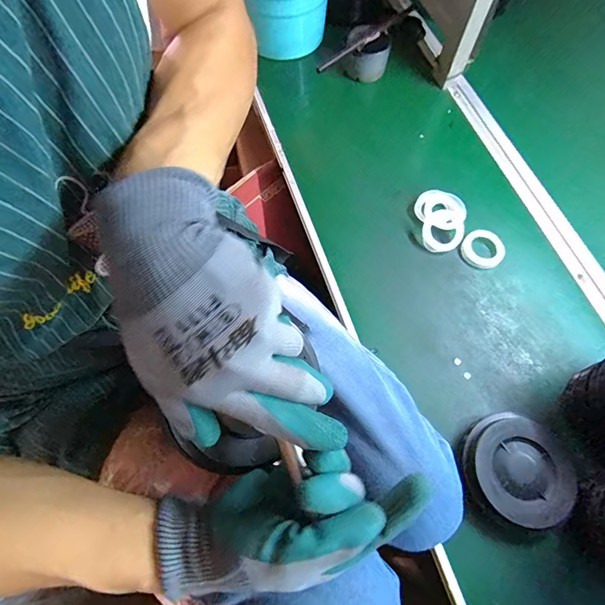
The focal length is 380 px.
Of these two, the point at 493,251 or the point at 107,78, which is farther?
the point at 493,251

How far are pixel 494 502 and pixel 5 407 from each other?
0.511 meters

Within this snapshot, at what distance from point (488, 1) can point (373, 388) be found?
1.907 ft

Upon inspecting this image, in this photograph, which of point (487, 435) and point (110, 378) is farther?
point (487, 435)

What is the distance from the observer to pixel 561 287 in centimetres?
53.6

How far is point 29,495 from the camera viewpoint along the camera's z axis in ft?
0.844

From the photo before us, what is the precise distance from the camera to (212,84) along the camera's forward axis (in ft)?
0.842

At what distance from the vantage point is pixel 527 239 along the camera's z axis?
572 mm

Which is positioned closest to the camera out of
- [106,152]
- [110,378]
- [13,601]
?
[106,152]

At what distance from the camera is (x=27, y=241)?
0.206m

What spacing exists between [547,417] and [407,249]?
0.924 feet

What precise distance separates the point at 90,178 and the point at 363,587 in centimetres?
33.9

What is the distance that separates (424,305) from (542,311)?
160mm

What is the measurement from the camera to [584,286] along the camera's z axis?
0.540 m

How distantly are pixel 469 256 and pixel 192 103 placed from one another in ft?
1.447

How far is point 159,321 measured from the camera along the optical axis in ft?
0.651

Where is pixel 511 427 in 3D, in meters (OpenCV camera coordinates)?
(0.242, 0.144, 0.440)

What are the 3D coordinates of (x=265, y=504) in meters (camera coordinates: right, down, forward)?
(-0.027, 0.146, 0.276)

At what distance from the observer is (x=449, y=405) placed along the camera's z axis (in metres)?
0.478

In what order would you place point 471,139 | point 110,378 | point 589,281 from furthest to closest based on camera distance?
point 471,139, point 589,281, point 110,378

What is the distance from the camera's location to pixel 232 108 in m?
0.269

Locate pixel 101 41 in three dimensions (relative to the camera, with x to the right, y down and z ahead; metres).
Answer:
(-0.098, -0.127, 0.185)

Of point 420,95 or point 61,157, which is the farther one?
point 420,95
